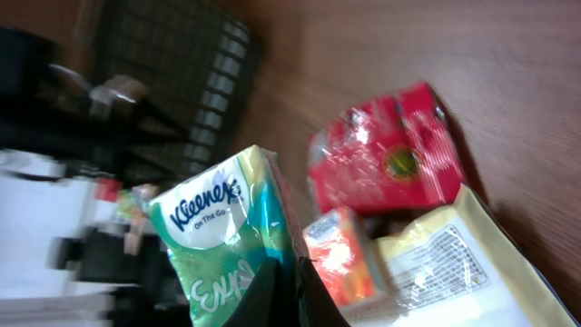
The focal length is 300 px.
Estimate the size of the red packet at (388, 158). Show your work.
Physical span ≈ 13.3 cm
Edge pixels: (310, 183), (451, 138)
Span in pixels = √((451 - 310)² + (183 - 138)²) = 148 px
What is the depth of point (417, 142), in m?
0.221
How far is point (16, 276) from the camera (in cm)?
226.1
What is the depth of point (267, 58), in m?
0.546
